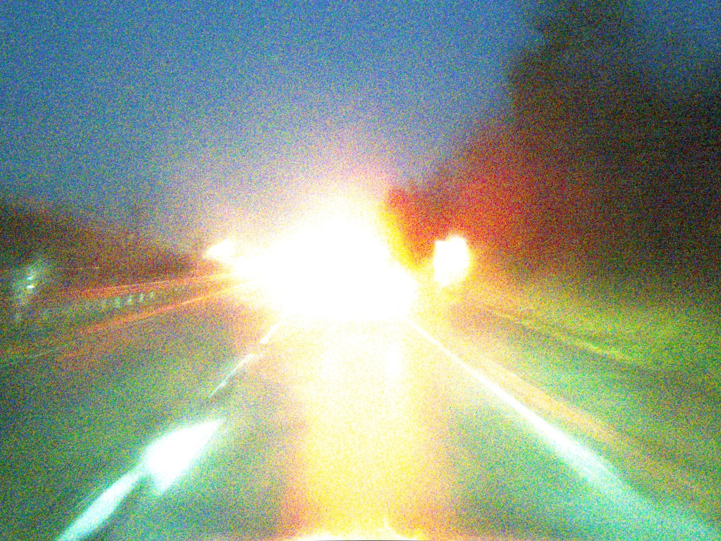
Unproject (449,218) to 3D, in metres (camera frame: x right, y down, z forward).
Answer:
(4.93, -2.71, 40.01)

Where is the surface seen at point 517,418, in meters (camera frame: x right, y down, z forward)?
(1.60, 1.43, 7.39)

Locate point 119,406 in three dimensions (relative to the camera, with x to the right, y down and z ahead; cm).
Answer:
(-254, 136, 770)

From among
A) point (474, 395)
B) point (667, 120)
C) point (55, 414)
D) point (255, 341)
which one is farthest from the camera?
point (667, 120)

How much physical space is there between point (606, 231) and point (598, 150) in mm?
3862

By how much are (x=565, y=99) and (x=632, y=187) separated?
471 centimetres

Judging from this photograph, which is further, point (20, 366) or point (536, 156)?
point (536, 156)

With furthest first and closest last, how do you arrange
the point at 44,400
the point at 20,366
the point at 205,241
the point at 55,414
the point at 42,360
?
1. the point at 205,241
2. the point at 42,360
3. the point at 20,366
4. the point at 44,400
5. the point at 55,414

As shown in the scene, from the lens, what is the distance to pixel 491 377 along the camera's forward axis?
10208 mm

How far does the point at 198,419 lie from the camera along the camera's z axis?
22.8 ft

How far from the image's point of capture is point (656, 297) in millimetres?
16094

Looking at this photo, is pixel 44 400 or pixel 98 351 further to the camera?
pixel 98 351

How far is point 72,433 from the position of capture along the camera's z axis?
258 inches

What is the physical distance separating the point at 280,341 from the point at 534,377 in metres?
6.28

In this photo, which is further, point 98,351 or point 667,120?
point 667,120

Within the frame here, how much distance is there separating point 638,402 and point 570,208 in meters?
23.8

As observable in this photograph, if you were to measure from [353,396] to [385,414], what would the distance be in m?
0.96

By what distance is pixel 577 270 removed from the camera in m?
24.9

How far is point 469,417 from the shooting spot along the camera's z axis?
738 centimetres

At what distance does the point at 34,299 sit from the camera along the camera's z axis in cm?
1391

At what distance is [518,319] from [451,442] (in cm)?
1431

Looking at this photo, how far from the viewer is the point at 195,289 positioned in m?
32.0

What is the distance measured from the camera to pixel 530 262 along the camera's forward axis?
115 feet
